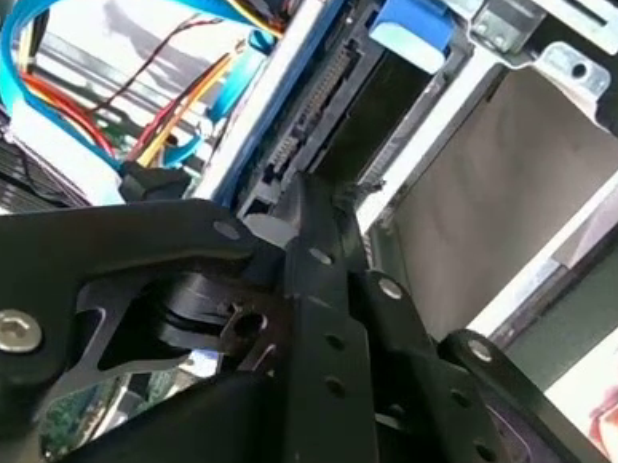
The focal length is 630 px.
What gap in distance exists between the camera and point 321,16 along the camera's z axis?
150 millimetres

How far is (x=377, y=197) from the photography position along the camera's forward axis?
6.46 inches

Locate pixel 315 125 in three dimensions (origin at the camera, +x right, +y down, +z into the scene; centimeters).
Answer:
(0.1, -2.6, 15.7)

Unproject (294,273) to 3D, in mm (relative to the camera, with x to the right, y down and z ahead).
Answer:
(-3, 8, 112)

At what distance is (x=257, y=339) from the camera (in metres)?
0.10

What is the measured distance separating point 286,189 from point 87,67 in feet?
0.62

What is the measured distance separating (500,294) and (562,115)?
0.249 feet

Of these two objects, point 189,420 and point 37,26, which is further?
point 37,26

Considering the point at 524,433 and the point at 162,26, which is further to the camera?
the point at 162,26

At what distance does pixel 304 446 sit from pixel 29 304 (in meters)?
0.04

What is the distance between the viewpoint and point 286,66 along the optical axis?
156mm

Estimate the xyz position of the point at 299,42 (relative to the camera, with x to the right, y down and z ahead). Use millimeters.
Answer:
(-2, -45, 153)

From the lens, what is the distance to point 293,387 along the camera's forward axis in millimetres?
79

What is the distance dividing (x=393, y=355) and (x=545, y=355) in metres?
0.08

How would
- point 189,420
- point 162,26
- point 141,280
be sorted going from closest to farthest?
1. point 189,420
2. point 141,280
3. point 162,26

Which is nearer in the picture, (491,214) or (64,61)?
(491,214)

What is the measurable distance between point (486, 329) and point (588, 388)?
0.28 m

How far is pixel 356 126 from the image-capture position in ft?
0.51

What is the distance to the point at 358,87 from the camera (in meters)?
0.15

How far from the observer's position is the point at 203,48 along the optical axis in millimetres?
298

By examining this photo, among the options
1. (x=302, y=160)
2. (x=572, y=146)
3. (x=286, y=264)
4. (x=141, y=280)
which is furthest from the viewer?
(x=572, y=146)

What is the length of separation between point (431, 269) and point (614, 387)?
0.22 metres

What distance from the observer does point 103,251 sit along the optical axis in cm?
9.1
